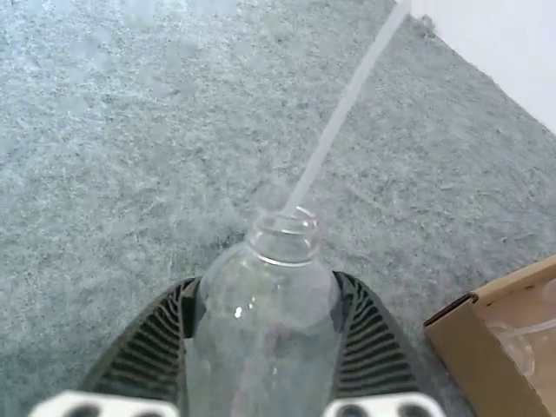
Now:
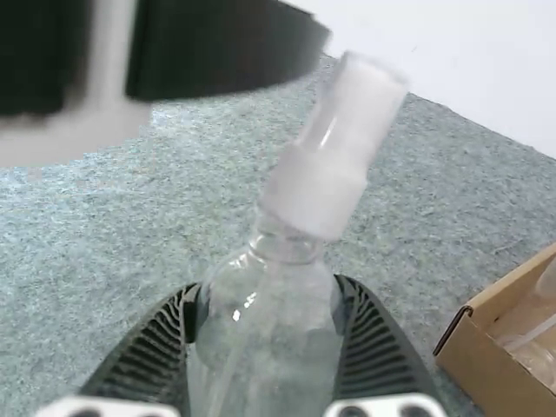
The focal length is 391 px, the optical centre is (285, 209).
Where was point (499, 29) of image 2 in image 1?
out of view
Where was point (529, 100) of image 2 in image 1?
out of view
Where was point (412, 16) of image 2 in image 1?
out of view
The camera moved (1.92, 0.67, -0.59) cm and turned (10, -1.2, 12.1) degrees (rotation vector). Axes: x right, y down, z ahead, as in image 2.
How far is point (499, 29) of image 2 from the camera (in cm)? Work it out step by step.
Match in image 1: out of view, so can't triangulate
Estimated depth ≈ 40.1 cm
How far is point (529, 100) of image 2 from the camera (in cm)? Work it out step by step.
Match in image 1: out of view, so can't triangulate
Estimated depth ≈ 40.7 cm
